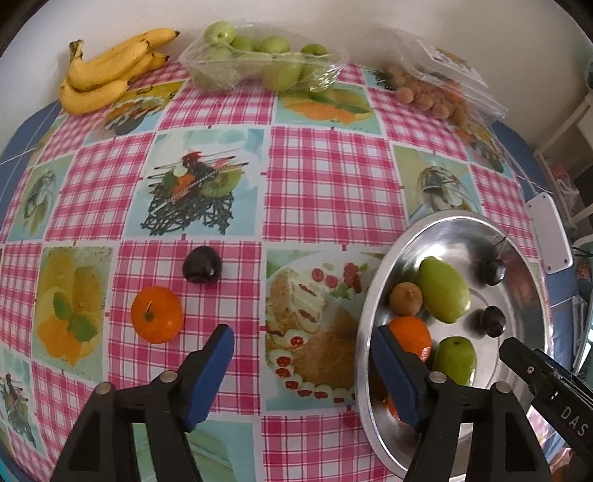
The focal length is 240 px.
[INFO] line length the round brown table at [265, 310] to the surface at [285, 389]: not in this picture
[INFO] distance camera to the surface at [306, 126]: 8.8 inches
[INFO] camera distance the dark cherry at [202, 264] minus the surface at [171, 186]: -1.6 inches
